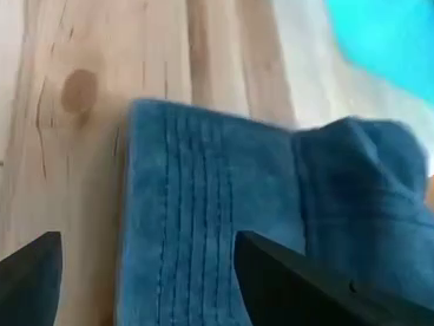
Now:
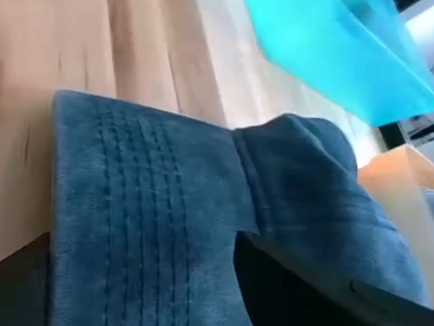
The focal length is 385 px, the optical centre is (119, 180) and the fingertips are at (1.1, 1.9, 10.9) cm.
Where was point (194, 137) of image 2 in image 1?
[250, 138]
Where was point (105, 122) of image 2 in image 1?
[170, 126]
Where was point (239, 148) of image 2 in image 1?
[295, 148]
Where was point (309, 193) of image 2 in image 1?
[355, 191]
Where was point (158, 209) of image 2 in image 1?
[208, 197]
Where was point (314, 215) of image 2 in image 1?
[357, 211]
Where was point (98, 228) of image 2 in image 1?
[157, 210]
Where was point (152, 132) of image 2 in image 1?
[210, 135]
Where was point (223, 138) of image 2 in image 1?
[280, 139]
